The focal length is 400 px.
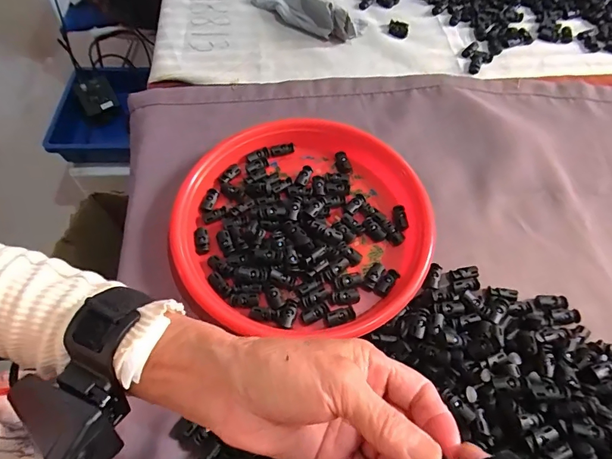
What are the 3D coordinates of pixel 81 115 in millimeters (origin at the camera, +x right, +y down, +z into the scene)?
(-507, -259, 908)

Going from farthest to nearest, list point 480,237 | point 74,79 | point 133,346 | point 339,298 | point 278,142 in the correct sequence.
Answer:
point 74,79
point 278,142
point 480,237
point 339,298
point 133,346

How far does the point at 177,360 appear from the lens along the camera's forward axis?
0.219 meters

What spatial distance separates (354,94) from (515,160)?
0.697ft

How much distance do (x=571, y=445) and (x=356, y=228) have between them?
0.808 ft

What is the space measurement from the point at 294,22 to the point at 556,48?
1.261 feet

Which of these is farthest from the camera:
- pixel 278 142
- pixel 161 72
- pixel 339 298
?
pixel 161 72

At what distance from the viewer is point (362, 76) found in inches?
21.15

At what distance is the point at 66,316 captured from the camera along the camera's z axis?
0.781 ft

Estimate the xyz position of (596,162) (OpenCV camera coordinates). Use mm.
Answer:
(345, -80, 477)

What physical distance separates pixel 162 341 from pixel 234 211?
0.221 m

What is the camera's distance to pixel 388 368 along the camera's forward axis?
0.221 metres

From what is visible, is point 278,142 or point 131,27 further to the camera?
point 131,27

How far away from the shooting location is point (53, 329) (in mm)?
237

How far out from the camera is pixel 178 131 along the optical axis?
49.4 cm

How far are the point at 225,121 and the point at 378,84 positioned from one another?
0.206m

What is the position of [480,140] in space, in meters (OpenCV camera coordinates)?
(0.207, -0.106, 0.476)

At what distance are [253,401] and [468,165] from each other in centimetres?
37.7

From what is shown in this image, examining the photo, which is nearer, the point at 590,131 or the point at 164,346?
the point at 164,346

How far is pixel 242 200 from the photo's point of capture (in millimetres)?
433

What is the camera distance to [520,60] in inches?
22.48

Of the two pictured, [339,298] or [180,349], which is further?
[339,298]

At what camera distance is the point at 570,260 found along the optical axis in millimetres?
409
